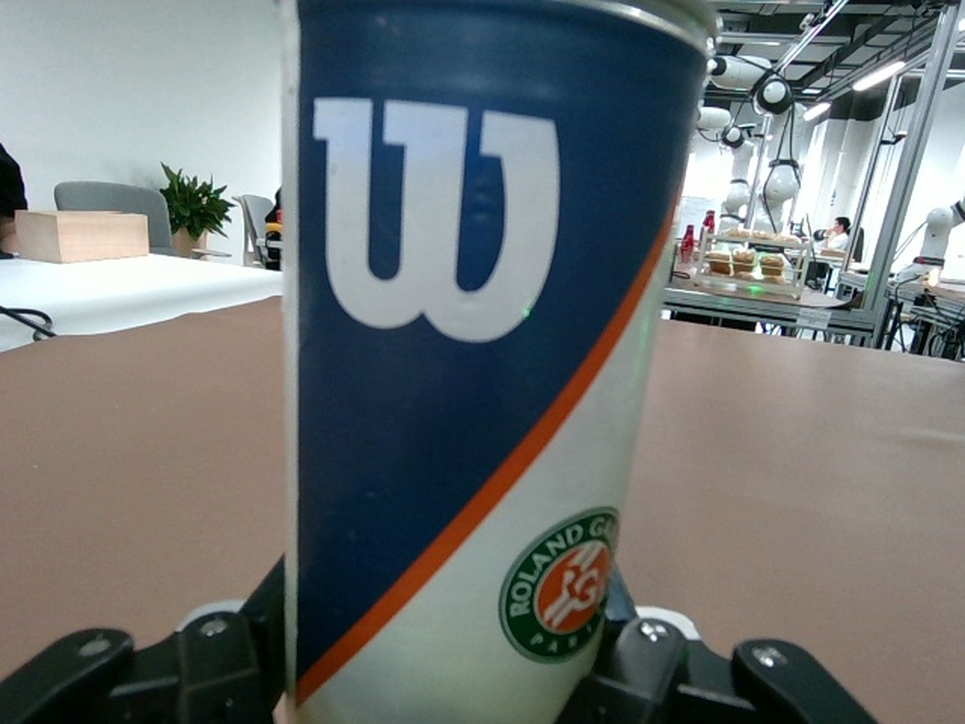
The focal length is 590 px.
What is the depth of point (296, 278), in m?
0.084
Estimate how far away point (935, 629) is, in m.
0.288
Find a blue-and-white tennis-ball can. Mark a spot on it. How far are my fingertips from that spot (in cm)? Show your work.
Where the fingertips would meet: at (450, 589), depth: about 16.4 cm
Blue-and-white tennis-ball can: at (483, 362), depth: about 7.8 cm
Ahead = object depth - fingertip depth = 7.8 - 16.4 = -8.6 cm
Right of the fingertips: about 1.0 cm
Down from the fingertips: about -6.3 cm
Straight-line distance = sqrt(ahead^2 + right^2 + down^2) = sqrt((-8.6)^2 + 1.0^2 + (-6.3)^2) = 10.7 cm
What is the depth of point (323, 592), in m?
0.096
